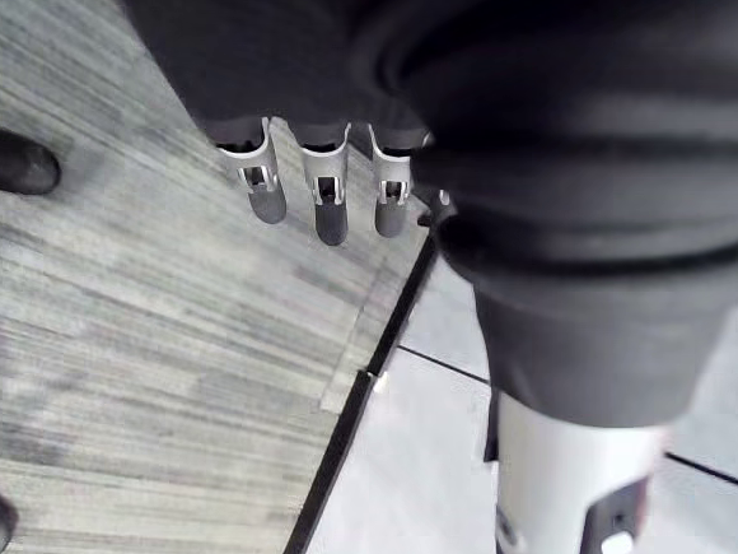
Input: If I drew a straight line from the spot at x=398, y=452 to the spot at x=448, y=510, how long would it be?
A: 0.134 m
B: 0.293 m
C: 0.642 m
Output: A
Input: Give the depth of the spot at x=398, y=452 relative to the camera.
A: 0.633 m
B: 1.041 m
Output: A
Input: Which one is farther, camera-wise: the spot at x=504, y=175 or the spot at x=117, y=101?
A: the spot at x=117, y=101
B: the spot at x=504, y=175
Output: A
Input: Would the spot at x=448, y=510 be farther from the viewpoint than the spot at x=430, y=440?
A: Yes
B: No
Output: B
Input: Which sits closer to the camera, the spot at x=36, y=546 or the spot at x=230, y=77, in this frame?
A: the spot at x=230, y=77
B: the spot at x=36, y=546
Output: A
